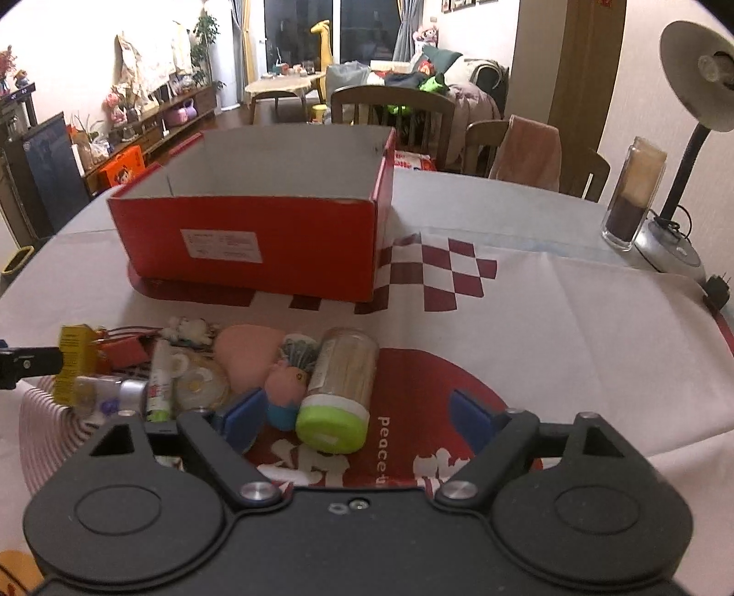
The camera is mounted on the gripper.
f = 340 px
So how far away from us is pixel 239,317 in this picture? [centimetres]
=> 30.3 centimetres
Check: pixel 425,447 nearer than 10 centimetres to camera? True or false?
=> false
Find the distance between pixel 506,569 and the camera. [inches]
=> 1.4 inches
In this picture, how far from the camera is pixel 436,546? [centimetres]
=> 4.3 centimetres
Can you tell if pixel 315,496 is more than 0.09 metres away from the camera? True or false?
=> false
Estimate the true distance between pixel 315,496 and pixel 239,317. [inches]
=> 10.6 inches
